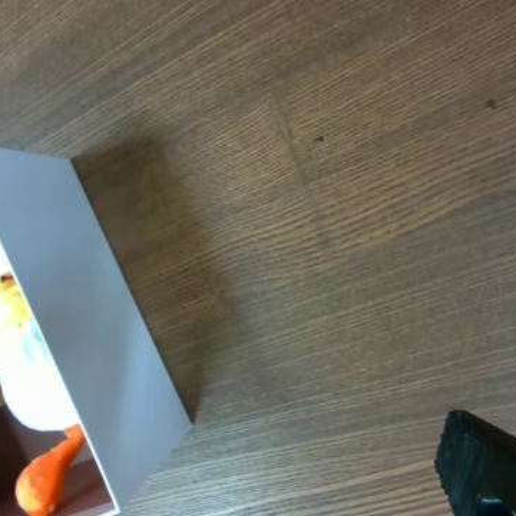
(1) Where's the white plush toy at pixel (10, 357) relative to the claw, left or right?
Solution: left
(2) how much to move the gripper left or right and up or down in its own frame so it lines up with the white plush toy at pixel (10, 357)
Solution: 11.3 centimetres to the left / 8.1 centimetres down
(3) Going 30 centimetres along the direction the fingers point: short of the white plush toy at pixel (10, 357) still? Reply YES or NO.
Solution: NO
